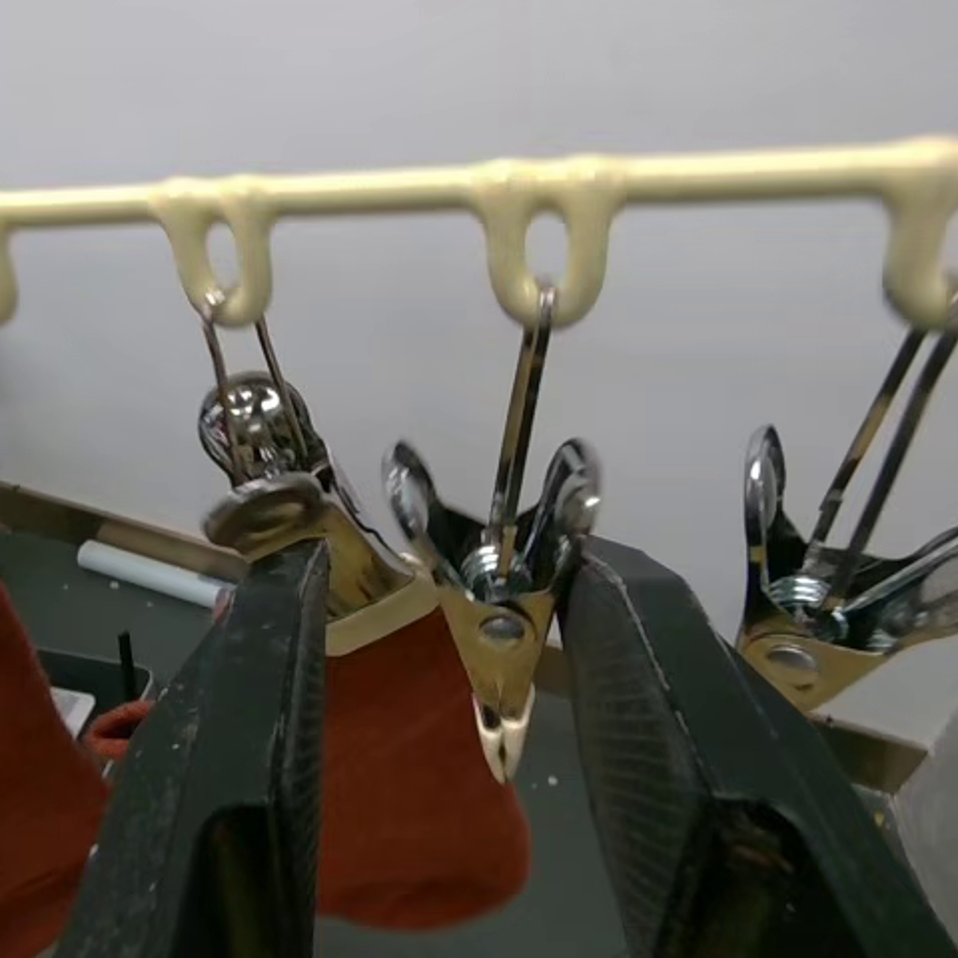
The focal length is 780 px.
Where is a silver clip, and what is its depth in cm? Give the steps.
Position in the image: (501, 569)
Edge pixels: (423, 561), (595, 516)
Span in the image = √((595 − 423)² + (561 − 516)²) = 178 px
True span ≈ 2.3 cm
Distance = focal length × true span / span in the image = 780 × 2.3 / 178 = 10.1 cm
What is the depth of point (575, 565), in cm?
9.5
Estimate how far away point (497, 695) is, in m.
0.123
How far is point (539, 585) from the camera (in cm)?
9.9
